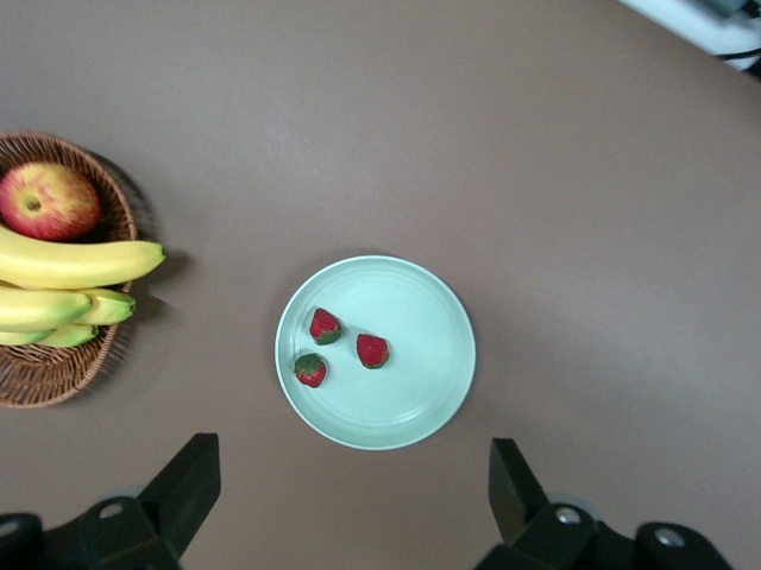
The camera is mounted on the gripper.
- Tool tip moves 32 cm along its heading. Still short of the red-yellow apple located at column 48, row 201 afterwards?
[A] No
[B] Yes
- [A]
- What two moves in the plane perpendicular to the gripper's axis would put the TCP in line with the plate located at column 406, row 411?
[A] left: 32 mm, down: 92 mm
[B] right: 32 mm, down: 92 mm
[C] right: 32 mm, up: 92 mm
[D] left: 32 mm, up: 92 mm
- [B]
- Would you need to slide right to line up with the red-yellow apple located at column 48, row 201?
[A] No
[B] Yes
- [A]
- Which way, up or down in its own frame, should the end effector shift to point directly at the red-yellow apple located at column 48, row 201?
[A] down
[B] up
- [B]
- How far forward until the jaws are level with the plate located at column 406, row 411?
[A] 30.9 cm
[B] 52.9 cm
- [A]
